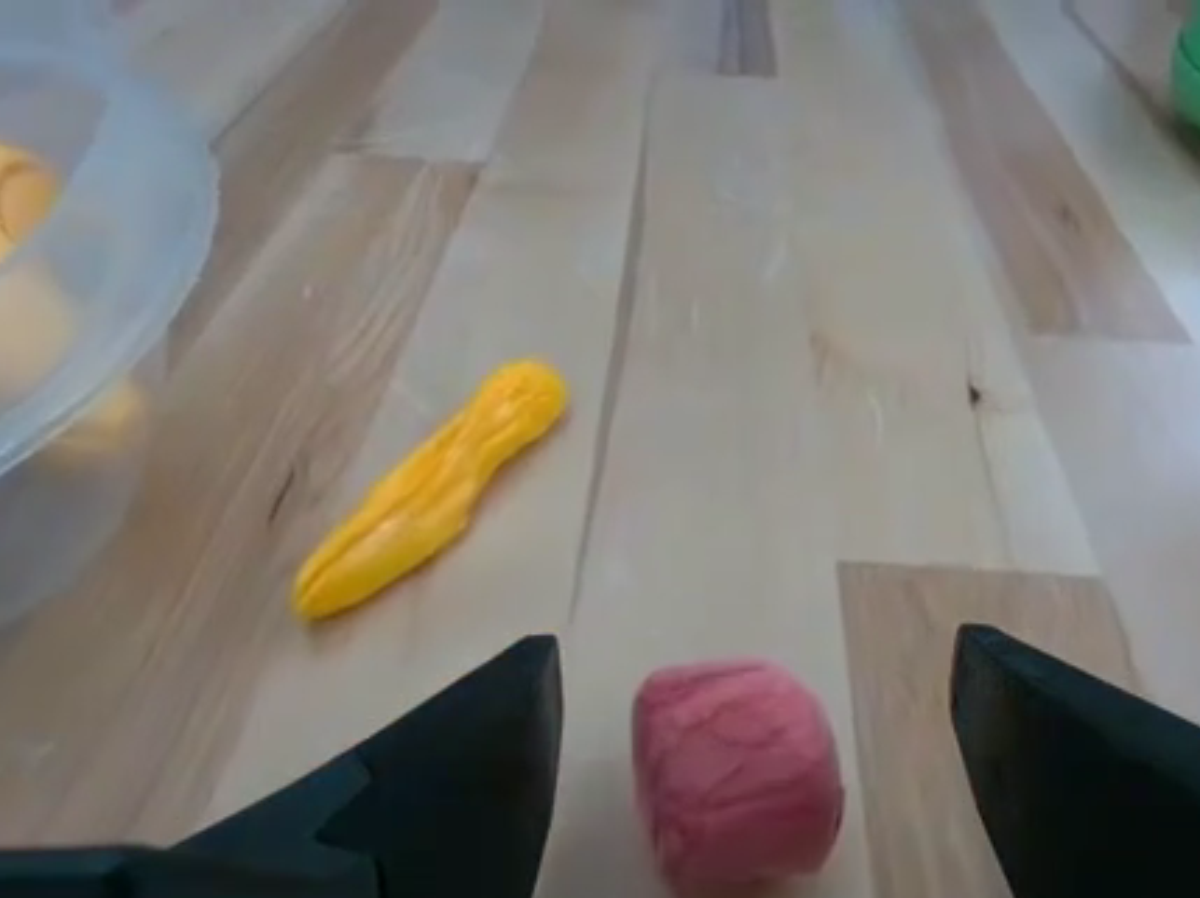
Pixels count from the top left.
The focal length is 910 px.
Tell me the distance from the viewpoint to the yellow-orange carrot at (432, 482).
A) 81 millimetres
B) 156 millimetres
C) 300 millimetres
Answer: B) 156 millimetres
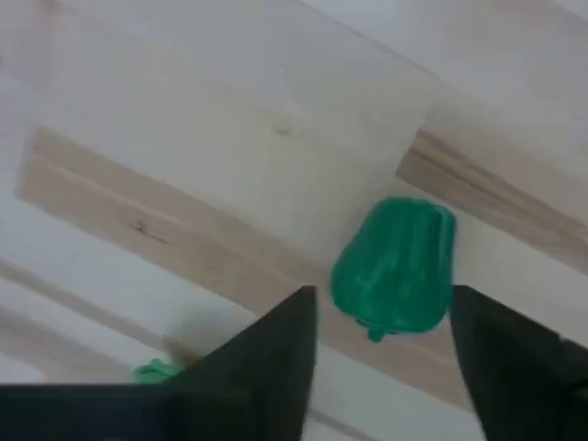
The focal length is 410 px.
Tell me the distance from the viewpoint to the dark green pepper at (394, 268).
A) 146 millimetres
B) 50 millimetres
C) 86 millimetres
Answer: A) 146 millimetres
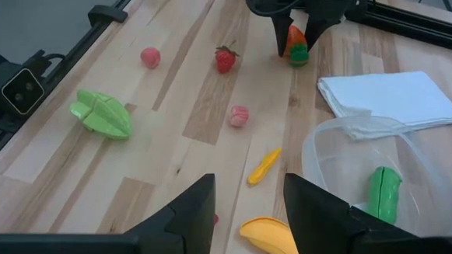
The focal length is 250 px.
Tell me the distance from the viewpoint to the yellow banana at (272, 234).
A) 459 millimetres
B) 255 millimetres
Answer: B) 255 millimetres
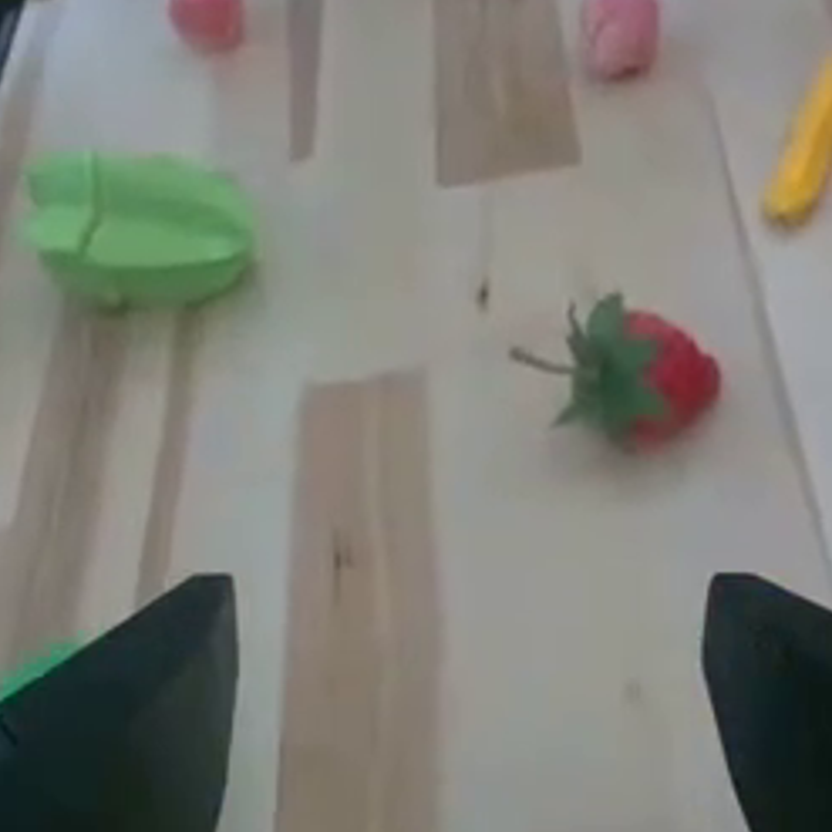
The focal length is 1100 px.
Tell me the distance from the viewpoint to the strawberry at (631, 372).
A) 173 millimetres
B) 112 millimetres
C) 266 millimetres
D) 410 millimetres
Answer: C) 266 millimetres
